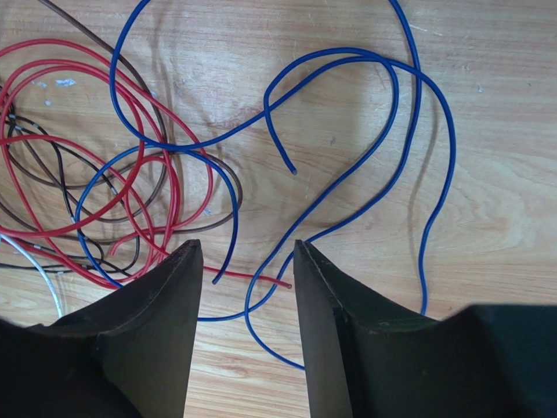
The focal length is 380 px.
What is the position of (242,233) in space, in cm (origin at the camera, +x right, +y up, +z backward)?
(-1.7, -1.1, -17.1)

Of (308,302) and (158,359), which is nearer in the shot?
(158,359)

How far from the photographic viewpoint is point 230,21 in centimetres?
13.1

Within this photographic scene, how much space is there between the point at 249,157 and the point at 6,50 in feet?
0.350

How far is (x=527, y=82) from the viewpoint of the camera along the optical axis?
0.132 metres

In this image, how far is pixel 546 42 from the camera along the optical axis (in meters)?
0.126

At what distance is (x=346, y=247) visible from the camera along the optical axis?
0.169m

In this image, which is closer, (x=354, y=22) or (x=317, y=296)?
(x=317, y=296)

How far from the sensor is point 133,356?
59mm

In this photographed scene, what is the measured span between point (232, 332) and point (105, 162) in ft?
0.359

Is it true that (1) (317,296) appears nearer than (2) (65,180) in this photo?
Yes

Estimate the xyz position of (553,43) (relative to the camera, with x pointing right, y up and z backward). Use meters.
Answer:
(0.088, 0.053, -0.126)

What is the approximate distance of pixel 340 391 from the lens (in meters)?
0.069

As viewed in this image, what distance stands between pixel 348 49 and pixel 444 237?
8.6 cm

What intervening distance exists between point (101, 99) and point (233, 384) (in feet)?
0.565

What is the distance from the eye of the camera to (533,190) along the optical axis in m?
0.149

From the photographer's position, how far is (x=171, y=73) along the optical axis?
0.463 feet
